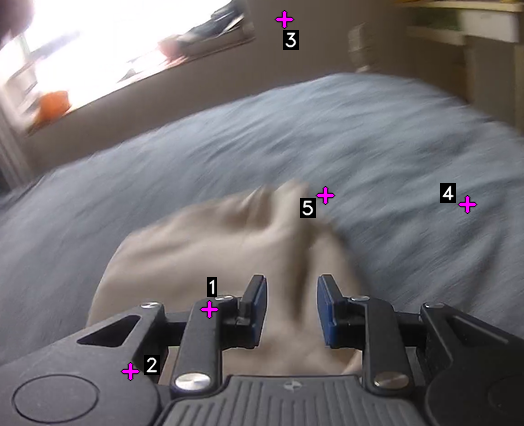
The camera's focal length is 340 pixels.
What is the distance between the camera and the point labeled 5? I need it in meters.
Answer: Roughly 0.360 m
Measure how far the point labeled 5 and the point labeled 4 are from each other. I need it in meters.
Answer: Roughly 0.151 m
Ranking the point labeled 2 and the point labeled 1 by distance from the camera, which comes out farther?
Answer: The point labeled 1
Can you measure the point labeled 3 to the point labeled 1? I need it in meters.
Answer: Roughly 1.557 m
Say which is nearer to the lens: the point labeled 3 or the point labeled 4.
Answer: The point labeled 4
